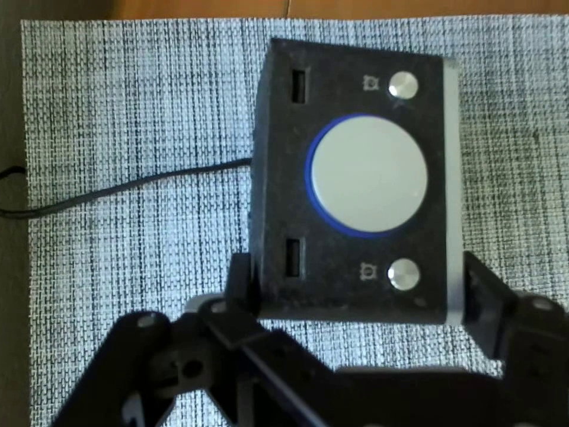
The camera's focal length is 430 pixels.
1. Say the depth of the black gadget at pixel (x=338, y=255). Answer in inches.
Somewhere near 5.7 inches.
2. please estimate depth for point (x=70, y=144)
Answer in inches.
Roughly 8.0 inches.
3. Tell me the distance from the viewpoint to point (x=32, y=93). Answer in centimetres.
20.2 centimetres or so.
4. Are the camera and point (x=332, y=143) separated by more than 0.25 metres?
no
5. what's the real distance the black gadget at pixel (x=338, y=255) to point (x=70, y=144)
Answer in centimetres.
Estimated: 14.0 centimetres.
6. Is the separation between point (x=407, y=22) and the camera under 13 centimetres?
no
